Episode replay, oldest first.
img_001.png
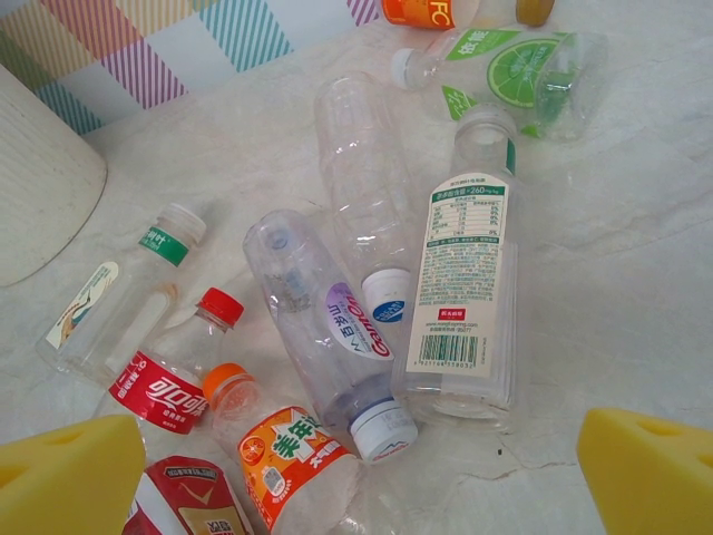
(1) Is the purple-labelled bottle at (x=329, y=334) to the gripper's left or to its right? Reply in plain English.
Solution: Left, I think.
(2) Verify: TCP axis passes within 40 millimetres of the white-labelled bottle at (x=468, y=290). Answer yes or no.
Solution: no
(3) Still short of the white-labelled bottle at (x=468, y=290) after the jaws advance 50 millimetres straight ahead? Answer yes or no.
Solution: yes
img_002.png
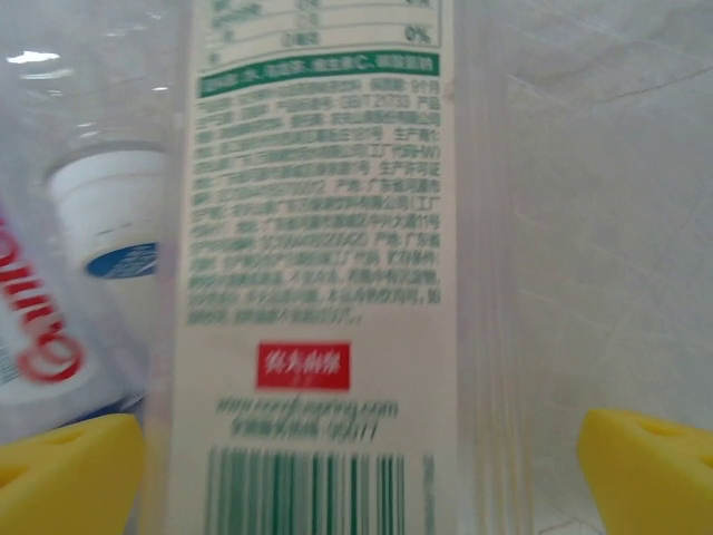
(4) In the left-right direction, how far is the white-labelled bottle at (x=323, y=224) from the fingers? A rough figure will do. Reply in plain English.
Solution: Roughly 5 millimetres to the left.
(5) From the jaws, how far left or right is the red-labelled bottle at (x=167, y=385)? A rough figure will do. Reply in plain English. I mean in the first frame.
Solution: 118 millimetres to the left, approximately.
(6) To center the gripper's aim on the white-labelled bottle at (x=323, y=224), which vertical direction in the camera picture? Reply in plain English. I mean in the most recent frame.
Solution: Camera frame says up.
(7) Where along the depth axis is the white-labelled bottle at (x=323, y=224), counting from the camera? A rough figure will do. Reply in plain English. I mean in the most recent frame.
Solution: About 59 millimetres.
